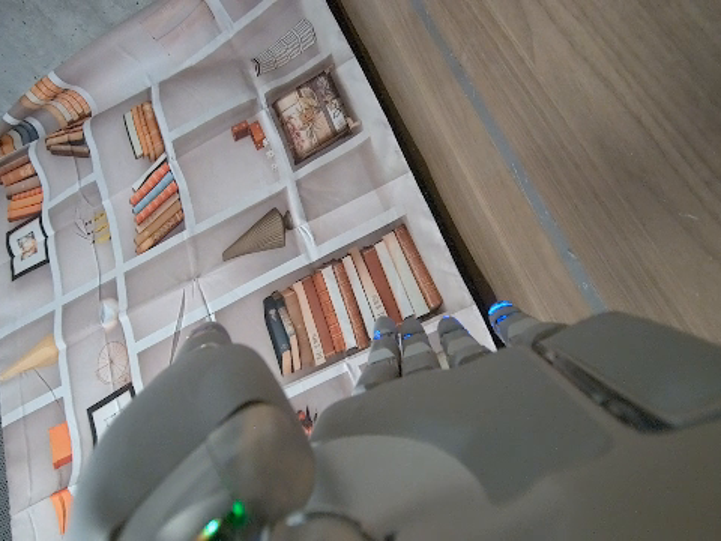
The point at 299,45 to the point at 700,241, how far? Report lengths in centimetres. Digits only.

66.7

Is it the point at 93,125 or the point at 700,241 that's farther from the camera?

point at 93,125

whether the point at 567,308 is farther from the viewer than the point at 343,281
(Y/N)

N

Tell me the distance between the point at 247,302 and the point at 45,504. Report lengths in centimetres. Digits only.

44.5

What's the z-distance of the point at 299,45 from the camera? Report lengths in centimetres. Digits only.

64.3

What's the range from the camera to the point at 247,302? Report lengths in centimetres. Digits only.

52.3

